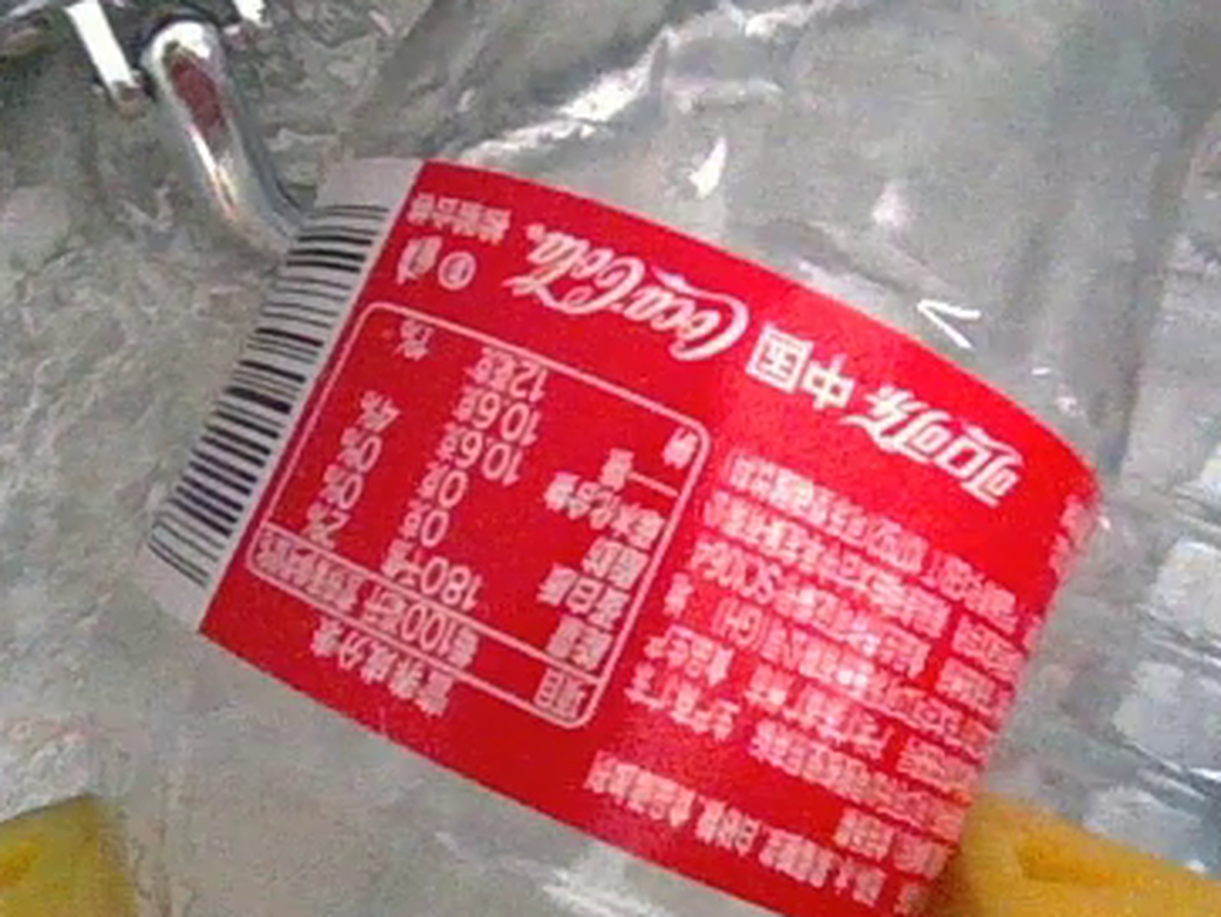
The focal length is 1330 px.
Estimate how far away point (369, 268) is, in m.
0.078
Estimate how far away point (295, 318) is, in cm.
8.1
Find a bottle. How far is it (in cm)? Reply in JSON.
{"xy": [659, 436], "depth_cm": 6.9}
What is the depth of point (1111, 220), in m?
0.082
